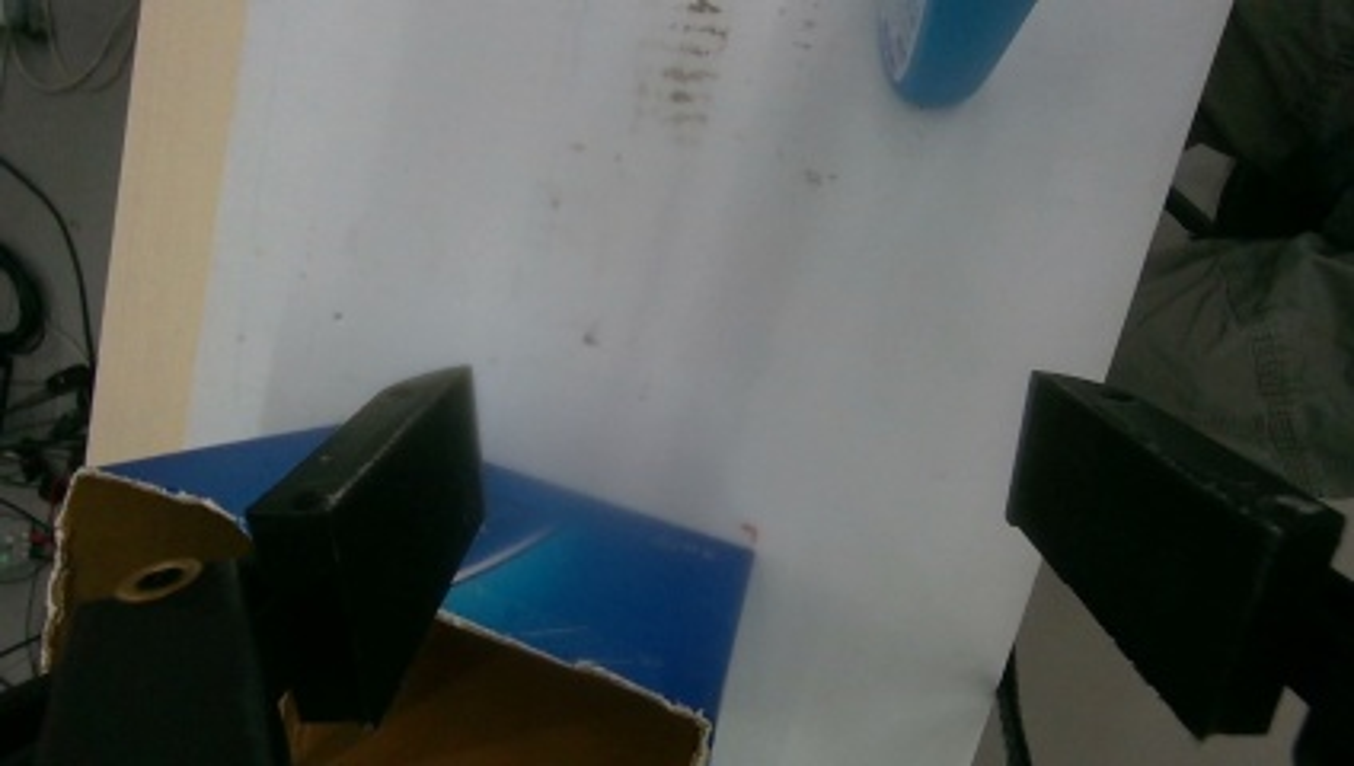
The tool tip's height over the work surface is 25.1 centimeters.
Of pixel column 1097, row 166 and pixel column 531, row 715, pixel column 531, row 715 is higher.
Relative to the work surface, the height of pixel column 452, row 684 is 6.6 centimeters.
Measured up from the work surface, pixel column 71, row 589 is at 15.6 centimeters.
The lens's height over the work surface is 36.4 centimeters.
